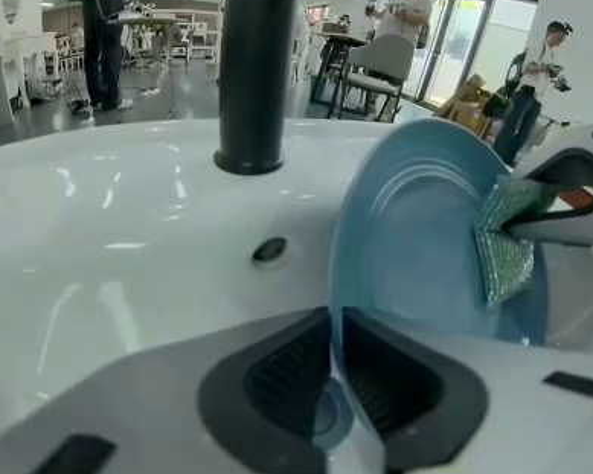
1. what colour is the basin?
white
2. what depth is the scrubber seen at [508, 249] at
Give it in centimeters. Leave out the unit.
15.2
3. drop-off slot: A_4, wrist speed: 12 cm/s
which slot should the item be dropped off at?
slot A_4
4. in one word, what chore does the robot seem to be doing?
washing
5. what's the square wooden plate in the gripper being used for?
it's actually a round plate
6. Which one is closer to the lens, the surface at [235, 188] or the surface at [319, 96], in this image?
surface at [235, 188]
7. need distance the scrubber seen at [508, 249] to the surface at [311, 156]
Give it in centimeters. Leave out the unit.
18.9
